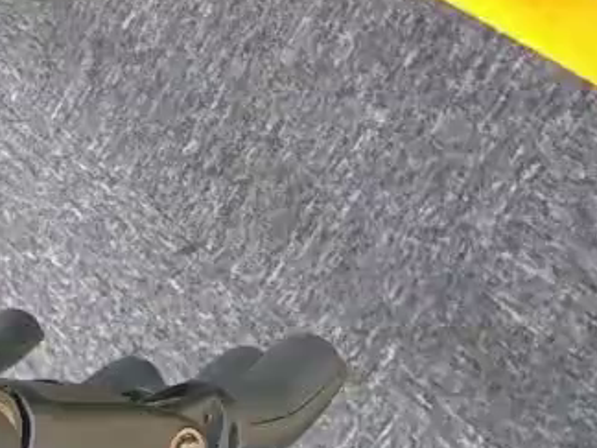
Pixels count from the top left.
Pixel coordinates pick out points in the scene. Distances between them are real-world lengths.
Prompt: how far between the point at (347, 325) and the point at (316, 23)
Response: Approximately 27.8cm.

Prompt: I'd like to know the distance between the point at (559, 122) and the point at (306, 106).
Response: Approximately 21.0cm.

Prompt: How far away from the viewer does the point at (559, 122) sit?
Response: Approximately 68.0cm.

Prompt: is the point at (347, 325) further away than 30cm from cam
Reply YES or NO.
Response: YES.

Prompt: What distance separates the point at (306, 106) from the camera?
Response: Approximately 75.4cm.

